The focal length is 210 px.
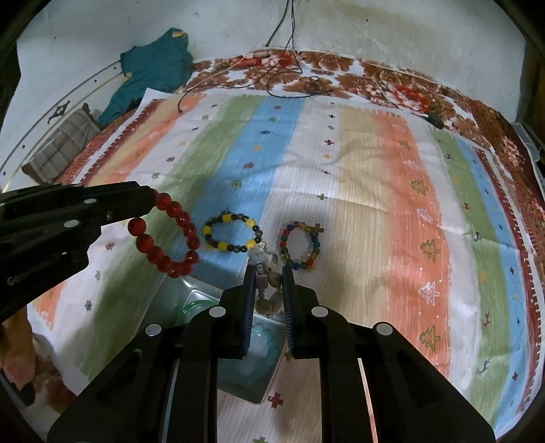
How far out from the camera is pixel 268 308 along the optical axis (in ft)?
0.381

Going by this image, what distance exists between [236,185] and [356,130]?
0.306 metres

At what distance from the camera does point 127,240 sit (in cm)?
29.0

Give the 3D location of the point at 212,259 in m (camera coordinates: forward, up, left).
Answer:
(0.273, -0.050, 0.081)

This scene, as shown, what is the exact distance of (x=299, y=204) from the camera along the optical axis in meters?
0.310

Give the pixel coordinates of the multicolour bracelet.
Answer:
(301, 246)

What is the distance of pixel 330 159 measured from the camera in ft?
1.200

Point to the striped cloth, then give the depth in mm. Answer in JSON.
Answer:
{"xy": [391, 204], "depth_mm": 299}

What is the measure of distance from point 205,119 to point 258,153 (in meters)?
0.226

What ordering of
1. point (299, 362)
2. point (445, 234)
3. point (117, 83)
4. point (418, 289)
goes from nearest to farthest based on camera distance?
point (299, 362)
point (418, 289)
point (445, 234)
point (117, 83)

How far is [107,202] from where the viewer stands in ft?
0.265

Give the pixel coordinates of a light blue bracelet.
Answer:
(260, 340)

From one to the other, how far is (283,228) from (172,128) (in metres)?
0.434

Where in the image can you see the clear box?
(243, 378)

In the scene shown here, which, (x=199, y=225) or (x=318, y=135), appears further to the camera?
(x=318, y=135)

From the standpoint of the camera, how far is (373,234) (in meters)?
0.273

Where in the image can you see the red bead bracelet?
[167,238]

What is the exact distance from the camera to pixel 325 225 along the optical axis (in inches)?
11.33

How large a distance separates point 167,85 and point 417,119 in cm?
91.0

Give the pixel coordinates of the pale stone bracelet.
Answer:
[267,290]

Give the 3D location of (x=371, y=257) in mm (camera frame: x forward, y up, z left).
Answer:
(256, -47, -133)

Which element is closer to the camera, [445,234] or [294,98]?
[445,234]

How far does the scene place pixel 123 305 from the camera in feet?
0.743
